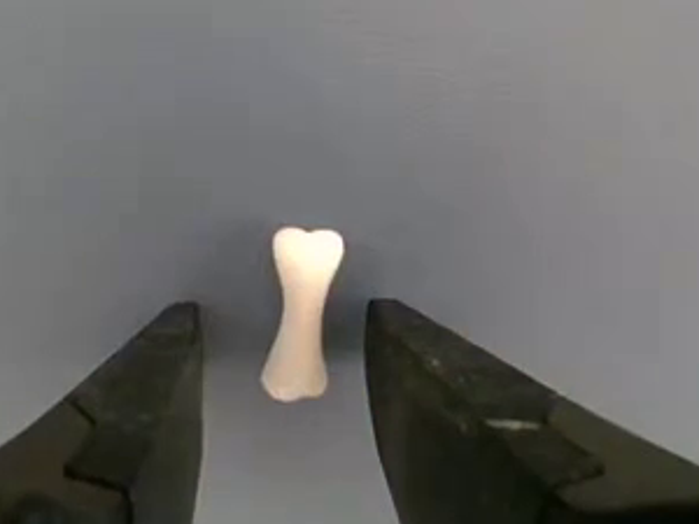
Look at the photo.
camera to the little white bone at [299, 310] distance pls
Give it in m. Number only.
Answer:
0.107
Quick one: point [572, 338] or point [124, 473], which is farther out from the camera?
Answer:
point [572, 338]
From the viewpoint of this shot, is point [625, 329] under 0.2 m away? Answer yes or no.
Answer:
Yes
Point [110, 73] is how far from the camera (m)? Number only.
Answer:
0.093
Kindly provide the distance between the little white bone at [299, 310] and point [572, 338]. Give it in m. Number only.
Answer:
0.041
Determine the distance from point [124, 473] to point [527, 497]. Give it in m. Number only.
Answer:
0.033
From the camera's point of view, is point [527, 497] or point [31, 350] farther away?
Answer:
point [31, 350]
